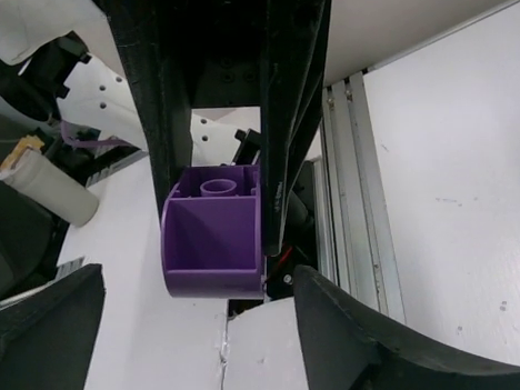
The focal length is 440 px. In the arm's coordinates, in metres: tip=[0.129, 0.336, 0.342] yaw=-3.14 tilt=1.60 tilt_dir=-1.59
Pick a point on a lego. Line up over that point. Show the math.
Lego: at (213, 232)
Where the gripper would land: (197, 273)
Error right in the picture ≈ 0.011 m
Error up in the picture ≈ 0.010 m
Picture right, in the arm's axes = (cos(yaw), sin(yaw)) = (cos(-3.14), sin(-3.14)) = (-1.000, -0.002)
Picture up, in the arm's axes = (-sin(yaw), cos(yaw)) = (0.002, -1.000)
Move = error right * picture right + error up * picture up = 0.011 * (-1.000, -0.002) + 0.010 * (0.002, -1.000) = (-0.011, -0.010) m
Target = tip + move = (0.129, 0.336) + (-0.011, -0.010) = (0.118, 0.326) m
Length of the move = sqrt((-0.011)^2 + (-0.010)^2) = 0.015 m
Lined up to begin with (within 0.02 m)? 0.015 < 0.02, so yes
